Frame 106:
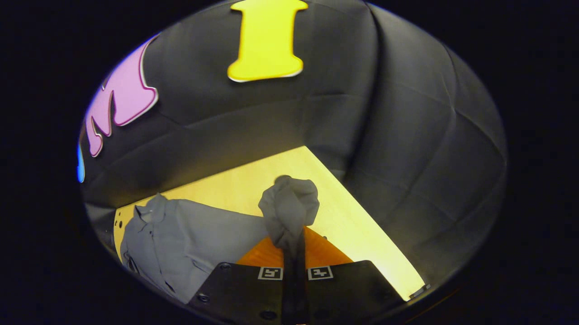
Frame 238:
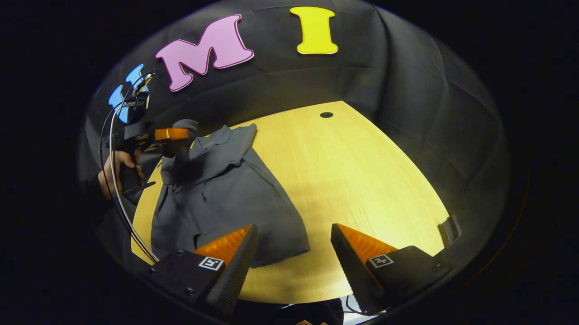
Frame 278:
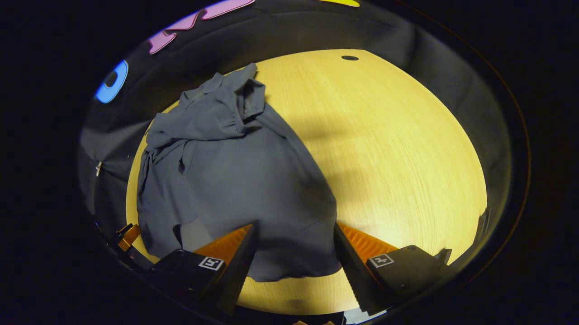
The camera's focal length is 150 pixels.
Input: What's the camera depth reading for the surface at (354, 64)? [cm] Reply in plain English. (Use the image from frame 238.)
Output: It's about 45.7 centimeters away.
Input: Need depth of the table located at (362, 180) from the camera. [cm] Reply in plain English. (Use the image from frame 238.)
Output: 31.1 centimeters or so.
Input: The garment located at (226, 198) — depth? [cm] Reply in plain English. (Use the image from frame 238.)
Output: It's about 34.5 centimeters away.
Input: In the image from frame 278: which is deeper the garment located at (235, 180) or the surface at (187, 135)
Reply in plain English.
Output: It's the surface at (187, 135).
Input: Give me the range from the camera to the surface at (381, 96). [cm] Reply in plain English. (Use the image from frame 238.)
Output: Its depth is about 56.1 centimeters.
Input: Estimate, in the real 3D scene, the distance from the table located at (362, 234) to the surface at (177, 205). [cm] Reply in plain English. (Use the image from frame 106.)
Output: Around 51.2 centimeters, point to point.
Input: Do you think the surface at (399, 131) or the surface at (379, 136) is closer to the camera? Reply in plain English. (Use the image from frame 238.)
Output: The surface at (379, 136) is nearer.
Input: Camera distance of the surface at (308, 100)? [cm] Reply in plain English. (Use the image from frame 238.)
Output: Maybe 62.7 centimeters.
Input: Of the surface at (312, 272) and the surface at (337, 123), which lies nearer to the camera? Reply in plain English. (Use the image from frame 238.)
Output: Looks like the surface at (312, 272).
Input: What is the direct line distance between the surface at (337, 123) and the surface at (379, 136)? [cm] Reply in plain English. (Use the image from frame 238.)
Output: Straight line: 17.5 centimeters.
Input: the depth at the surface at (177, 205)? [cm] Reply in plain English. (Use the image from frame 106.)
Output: Close to 33.5 centimeters.
